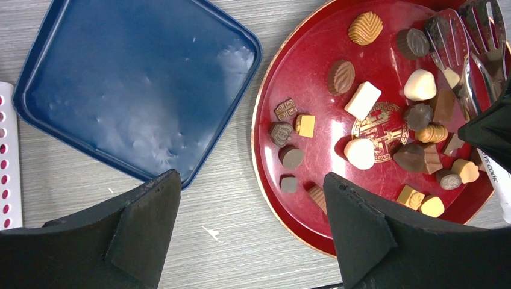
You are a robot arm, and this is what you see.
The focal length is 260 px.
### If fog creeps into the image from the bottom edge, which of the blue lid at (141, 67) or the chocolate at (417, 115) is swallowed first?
The chocolate.

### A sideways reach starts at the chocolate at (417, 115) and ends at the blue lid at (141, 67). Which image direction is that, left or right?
Left.

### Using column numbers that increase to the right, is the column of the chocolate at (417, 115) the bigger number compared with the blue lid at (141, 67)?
Yes.

